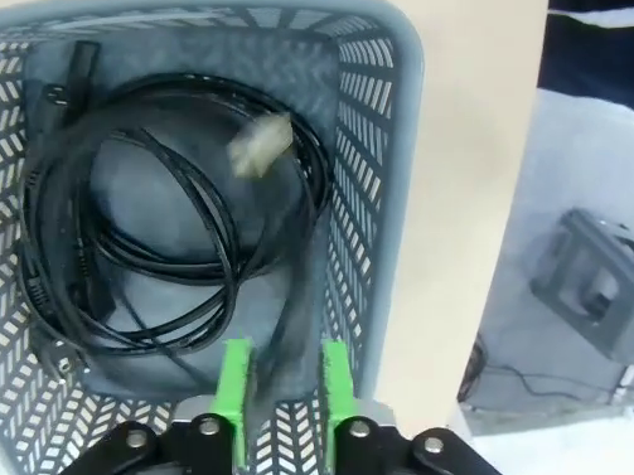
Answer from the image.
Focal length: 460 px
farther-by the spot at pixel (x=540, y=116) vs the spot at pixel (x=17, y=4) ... 36.0 inches
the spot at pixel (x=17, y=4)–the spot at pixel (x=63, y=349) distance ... 8.7 inches
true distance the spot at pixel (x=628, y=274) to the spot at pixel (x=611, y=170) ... 14.5 inches
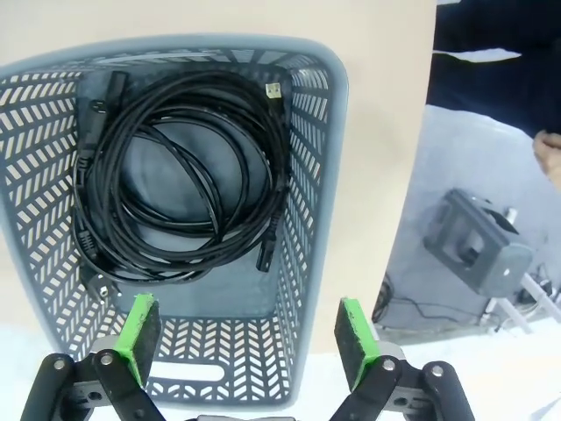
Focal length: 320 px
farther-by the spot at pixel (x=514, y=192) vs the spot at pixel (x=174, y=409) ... 41.5 inches
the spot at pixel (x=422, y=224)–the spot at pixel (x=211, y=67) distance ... 51.7 inches
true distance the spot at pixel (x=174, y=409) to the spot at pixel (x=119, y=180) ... 8.9 inches
